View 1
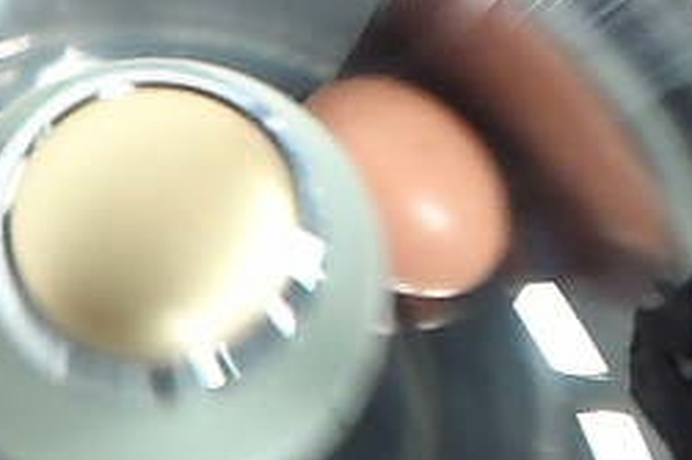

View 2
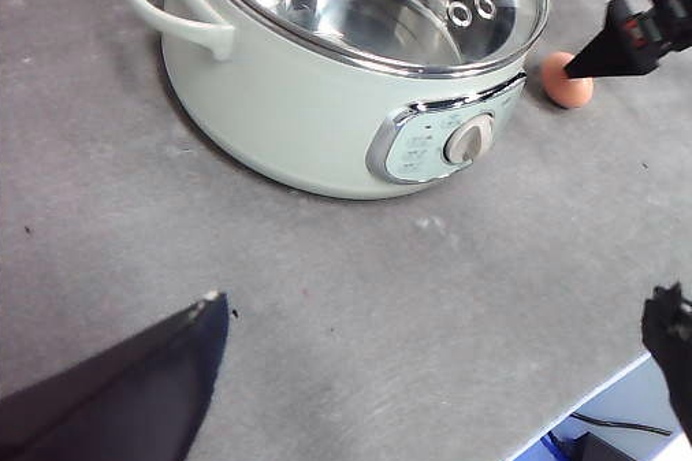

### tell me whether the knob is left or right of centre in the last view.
Right.

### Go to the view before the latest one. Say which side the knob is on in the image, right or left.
Left.

